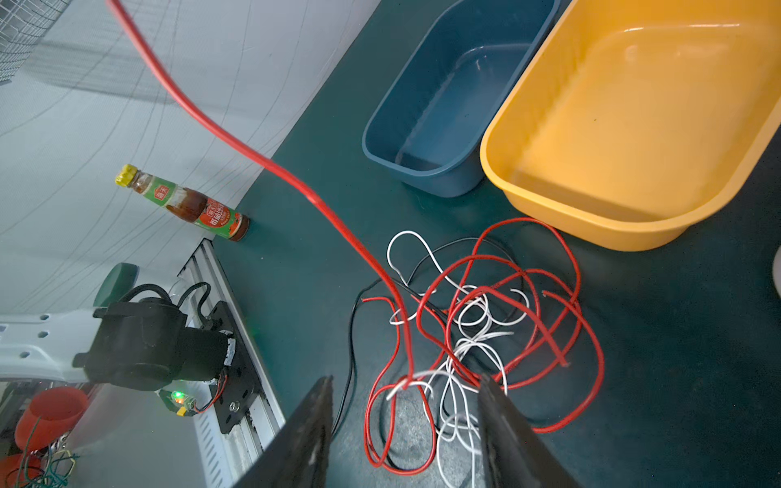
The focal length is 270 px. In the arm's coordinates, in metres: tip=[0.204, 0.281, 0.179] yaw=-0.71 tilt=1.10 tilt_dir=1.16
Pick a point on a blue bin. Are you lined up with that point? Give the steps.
Blue bin: at (440, 104)
Spot straight below the gripper: (504, 403)
Gap right in the image ≈ -0.019 m
Gap up in the image ≈ 0.349 m
Image right, in the arm's axes = (cos(yaw), sin(yaw)) = (cos(-0.71), sin(-0.71)) = (0.758, -0.652)
Image up, in the arm's axes = (-sin(yaw), cos(yaw)) = (0.652, 0.758)
Move = gap right · image right + gap up · image up = -0.019 · (0.758, -0.652) + 0.349 · (0.652, 0.758) = (0.213, 0.277) m
New position = tip + move = (0.204, 0.281) + (0.213, 0.277) = (0.417, 0.558) m
Length of the move = √(0.213² + 0.277²) = 0.349 m
Lined up (within 0.02 m)? 0.349 ≥ 0.02, so no
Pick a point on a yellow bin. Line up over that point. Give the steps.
Yellow bin: at (633, 127)
Spot straight below the gripper: (504, 403)
Gap right in the image ≈ 0.155 m
Gap up in the image ≈ 0.202 m
Image right, in the arm's axes = (cos(yaw), sin(yaw)) = (cos(-0.71), sin(-0.71)) = (0.758, -0.652)
Image up, in the arm's axes = (-sin(yaw), cos(yaw)) = (0.652, 0.758)
Move = gap right · image right + gap up · image up = 0.155 · (0.758, -0.652) + 0.202 · (0.652, 0.758) = (0.249, 0.052) m
New position = tip + move = (0.204, 0.281) + (0.249, 0.052) = (0.453, 0.333) m
Length of the move = √(0.249² + 0.052²) = 0.254 m
Lined up already (within 0.02 m)? 0.254 ≥ 0.02, so no
